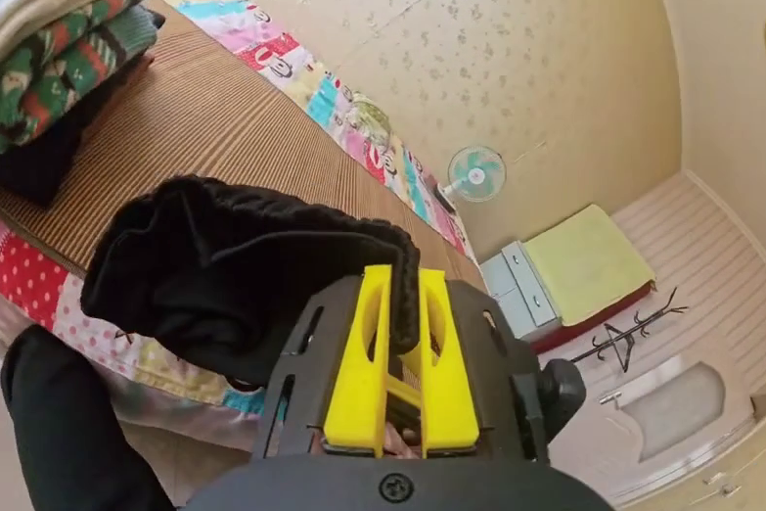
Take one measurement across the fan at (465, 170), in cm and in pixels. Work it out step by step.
True span ≈ 36.3 cm
Edge pixels: (458, 152), (478, 201)
Span in pixels = √((478 - 458)² + (201 - 152)²) = 53 px
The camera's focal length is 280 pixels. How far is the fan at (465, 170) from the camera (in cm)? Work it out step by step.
Distance from the camera = focal length × true span / span in pixels = 280 × 36.3 / 53 = 191.8 cm
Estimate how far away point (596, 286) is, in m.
2.175
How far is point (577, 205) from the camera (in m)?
2.441
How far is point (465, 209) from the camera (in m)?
2.311
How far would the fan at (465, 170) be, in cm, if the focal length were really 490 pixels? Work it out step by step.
Distance from the camera = focal length × true span / span in pixels = 490 × 36.3 / 53 = 335.6 cm
